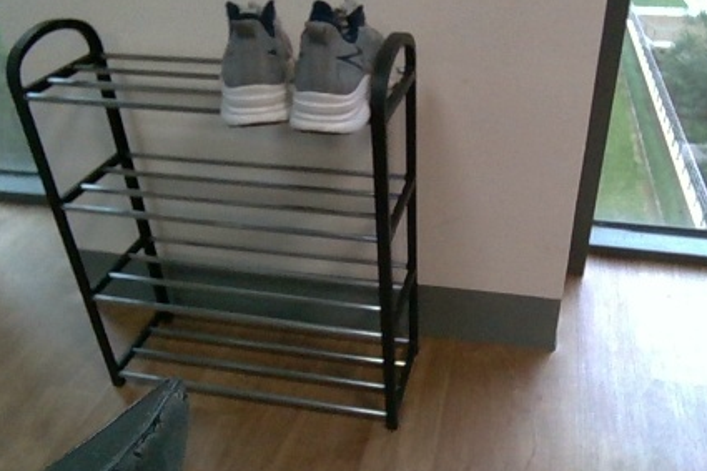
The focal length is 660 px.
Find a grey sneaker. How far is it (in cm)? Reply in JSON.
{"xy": [340, 45], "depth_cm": 74.9}
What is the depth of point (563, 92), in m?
0.980
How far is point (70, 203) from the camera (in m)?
1.101
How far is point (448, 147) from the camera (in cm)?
105.6
